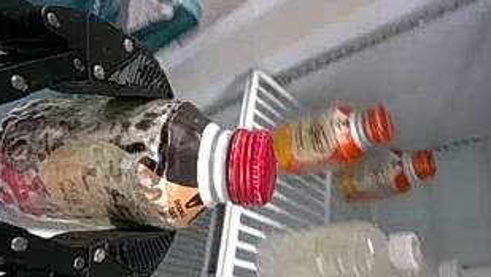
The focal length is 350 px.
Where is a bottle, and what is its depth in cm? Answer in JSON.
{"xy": [110, 161], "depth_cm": 15.8}
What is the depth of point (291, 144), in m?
0.39
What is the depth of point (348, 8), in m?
0.34
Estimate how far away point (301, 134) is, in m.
0.38
